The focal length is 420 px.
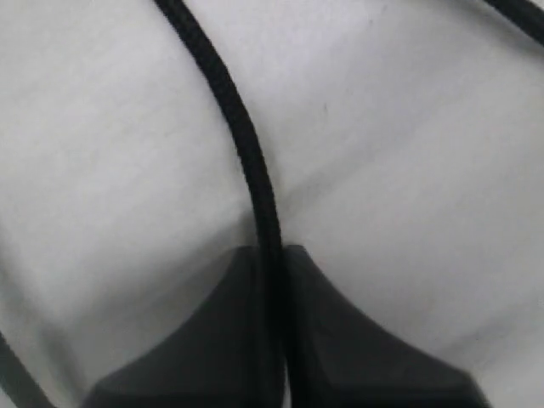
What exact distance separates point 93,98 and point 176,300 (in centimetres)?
6.2

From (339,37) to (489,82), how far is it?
0.043 metres

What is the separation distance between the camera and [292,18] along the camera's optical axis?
11.4cm

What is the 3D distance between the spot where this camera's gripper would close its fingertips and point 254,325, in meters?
0.045

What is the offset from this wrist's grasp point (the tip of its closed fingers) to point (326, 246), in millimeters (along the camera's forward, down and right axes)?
(4, -14, 15)

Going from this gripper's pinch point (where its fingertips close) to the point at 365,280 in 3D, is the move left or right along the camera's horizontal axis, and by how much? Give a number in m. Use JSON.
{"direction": "right", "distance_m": 0.027}

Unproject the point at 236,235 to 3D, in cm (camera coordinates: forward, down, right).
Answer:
(12.2, 1.5, -1.0)

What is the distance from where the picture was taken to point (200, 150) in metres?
0.119

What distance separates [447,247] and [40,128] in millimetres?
121

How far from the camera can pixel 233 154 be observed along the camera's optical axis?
11.9 centimetres

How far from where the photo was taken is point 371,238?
12.3 cm

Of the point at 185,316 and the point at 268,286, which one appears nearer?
the point at 268,286

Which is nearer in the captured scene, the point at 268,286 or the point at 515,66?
the point at 268,286

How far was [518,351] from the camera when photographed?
5.08 inches

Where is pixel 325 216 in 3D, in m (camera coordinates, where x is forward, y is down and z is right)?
(0.122, 0.009, 0.016)

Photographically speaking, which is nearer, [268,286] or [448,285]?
[268,286]

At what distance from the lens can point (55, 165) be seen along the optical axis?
118 millimetres

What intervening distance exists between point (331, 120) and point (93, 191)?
0.071 metres

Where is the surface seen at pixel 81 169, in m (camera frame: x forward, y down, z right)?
(0.119, -0.004, -0.053)

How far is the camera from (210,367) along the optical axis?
0.060 metres

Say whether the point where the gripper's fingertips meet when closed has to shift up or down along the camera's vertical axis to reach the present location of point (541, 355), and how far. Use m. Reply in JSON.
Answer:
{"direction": "down", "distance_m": 0.021}

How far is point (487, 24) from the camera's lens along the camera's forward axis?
116 mm

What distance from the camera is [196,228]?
122 millimetres

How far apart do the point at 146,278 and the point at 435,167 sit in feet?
0.295
